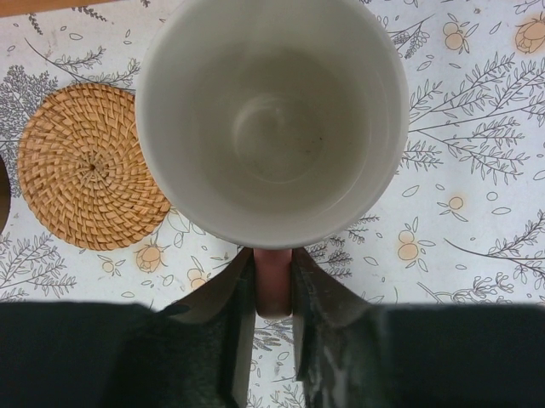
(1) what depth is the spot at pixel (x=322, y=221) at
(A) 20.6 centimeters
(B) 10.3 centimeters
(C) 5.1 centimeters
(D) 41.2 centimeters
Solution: (B)
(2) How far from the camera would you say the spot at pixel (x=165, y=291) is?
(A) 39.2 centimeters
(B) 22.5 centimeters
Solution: (B)
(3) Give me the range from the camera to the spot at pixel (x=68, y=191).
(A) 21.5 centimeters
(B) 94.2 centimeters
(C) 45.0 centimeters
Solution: (A)
